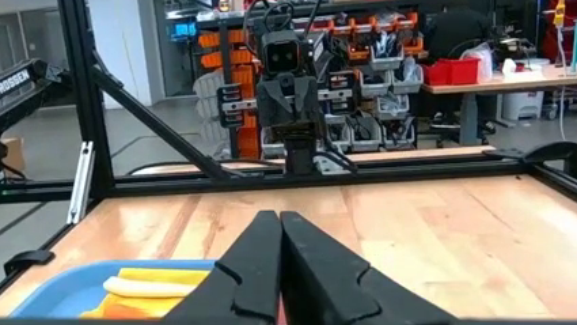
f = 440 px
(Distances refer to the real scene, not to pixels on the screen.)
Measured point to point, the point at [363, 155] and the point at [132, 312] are 1.9 ft apart.
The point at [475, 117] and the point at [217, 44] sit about 5.6 ft from each other.
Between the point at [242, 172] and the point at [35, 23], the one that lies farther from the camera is the point at [35, 23].
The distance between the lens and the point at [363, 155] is 2.9 ft.
